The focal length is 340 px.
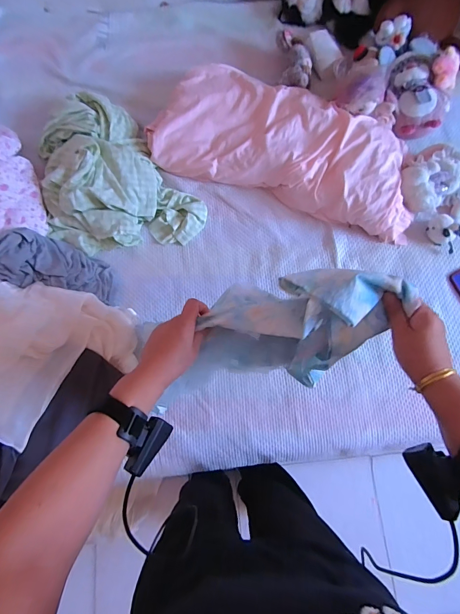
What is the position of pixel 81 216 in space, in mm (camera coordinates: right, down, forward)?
(-420, -258, 953)

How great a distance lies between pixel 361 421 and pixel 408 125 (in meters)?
0.89

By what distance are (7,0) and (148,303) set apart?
3.981 feet

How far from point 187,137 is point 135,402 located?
34.07 inches

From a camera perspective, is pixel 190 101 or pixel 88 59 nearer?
pixel 190 101

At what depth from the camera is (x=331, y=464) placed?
142.1 centimetres

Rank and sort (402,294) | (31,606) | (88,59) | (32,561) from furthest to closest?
(88,59)
(402,294)
(32,561)
(31,606)

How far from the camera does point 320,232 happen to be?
1.02m

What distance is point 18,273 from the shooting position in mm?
894

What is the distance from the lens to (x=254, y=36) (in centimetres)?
121.4

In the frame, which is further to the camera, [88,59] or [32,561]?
[88,59]

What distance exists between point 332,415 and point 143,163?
35.17 inches

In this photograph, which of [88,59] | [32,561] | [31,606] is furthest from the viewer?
[88,59]

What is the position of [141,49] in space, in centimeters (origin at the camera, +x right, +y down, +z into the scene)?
(-32.4, -94.0, 119.1)

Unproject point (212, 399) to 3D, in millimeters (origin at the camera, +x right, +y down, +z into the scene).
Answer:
(-45, 238, 894)

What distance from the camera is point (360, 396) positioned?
0.90m

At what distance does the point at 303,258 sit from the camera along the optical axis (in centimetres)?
99.6

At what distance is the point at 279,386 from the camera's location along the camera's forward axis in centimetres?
89.9

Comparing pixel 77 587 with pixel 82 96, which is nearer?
pixel 82 96

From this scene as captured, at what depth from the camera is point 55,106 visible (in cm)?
102.5

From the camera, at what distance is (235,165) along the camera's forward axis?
985 millimetres

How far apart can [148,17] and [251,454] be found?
1.56 meters

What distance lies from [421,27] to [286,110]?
0.73m
